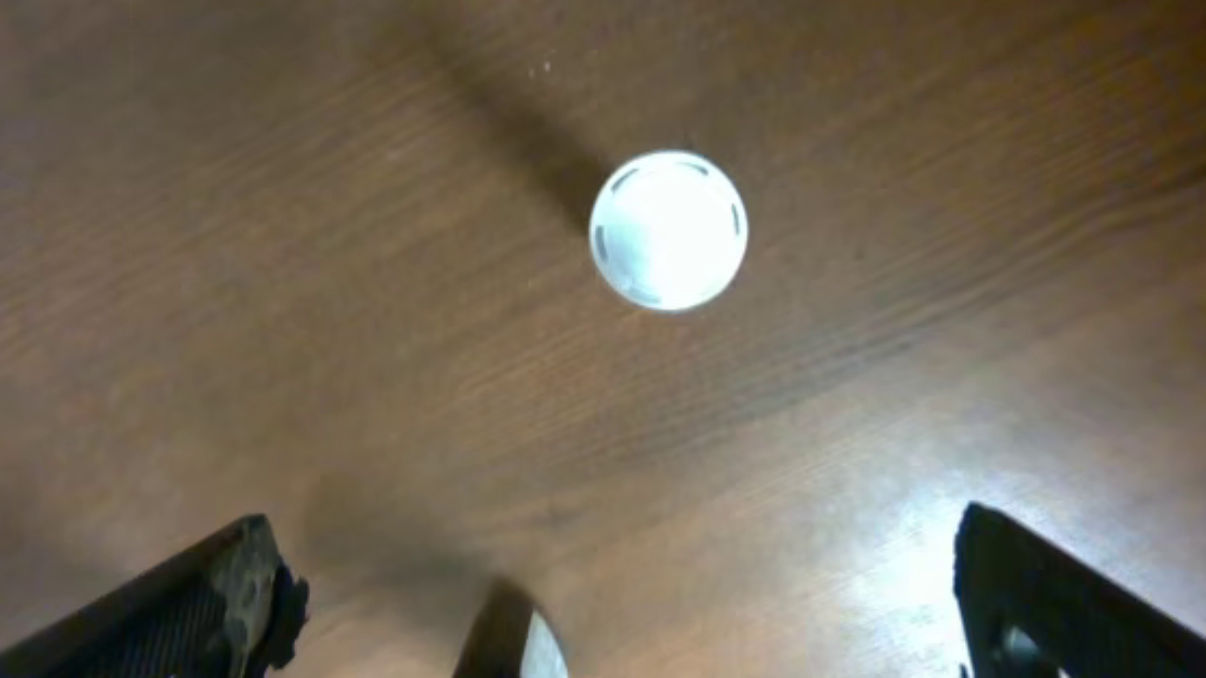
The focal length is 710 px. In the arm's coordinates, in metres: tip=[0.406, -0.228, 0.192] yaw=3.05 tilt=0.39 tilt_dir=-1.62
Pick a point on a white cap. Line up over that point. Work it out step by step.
White cap: pixel (667, 226)
Spot straight below the gripper: (601, 364)
Offset right in the image: about 0.016 m
Offset up in the image: about 0.049 m
Image right, in the arm's axes = (cos(yaw), sin(yaw)) = (cos(3.05), sin(3.05)) = (-0.996, 0.091)
Image up, in the arm's axes = (-sin(yaw), cos(yaw)) = (-0.091, -0.996)
Move = offset right * image right + offset up * image up = 0.016 * (-0.996, 0.091) + 0.049 * (-0.091, -0.996) = (-0.020, -0.047) m
New position = tip + move = (0.406, -0.228) + (-0.020, -0.047) = (0.386, -0.275) m
Length of the move = sqrt((-0.020)^2 + (-0.047)^2) = 0.051 m
Lined up already (within 0.02 m)? 0.051 >= 0.02, so no
